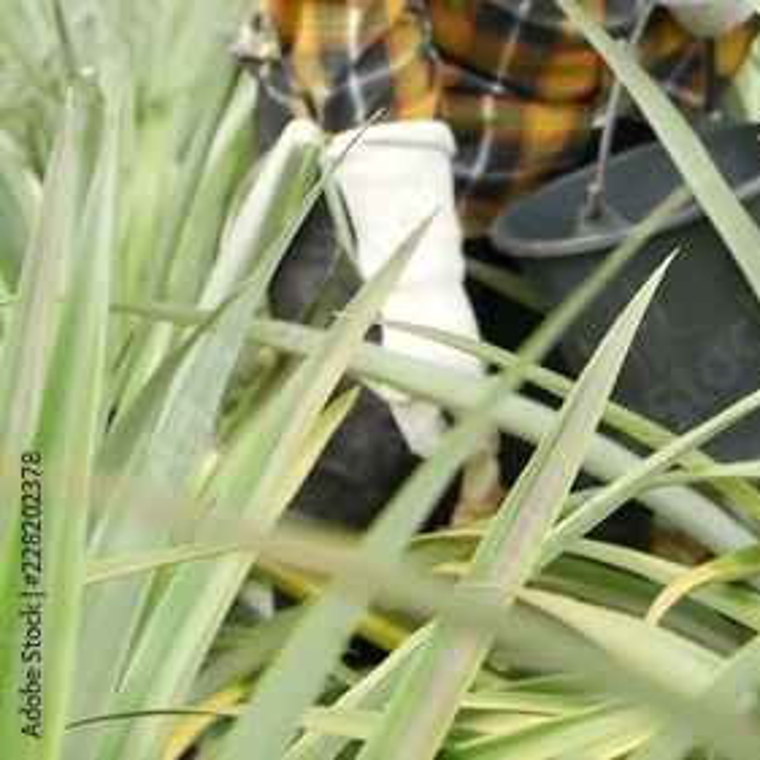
| the point at (9, 601)-to-black plastic bucket at (696, 288) depth gap (metres) | 0.62 |
| camera depth of the bucket rim (metres) | 2.40 |
| estimated depth of the white work glove at (434, 269) (metres) | 2.48 |
| the point at (369, 82) distance to camera (metres) | 2.51 |
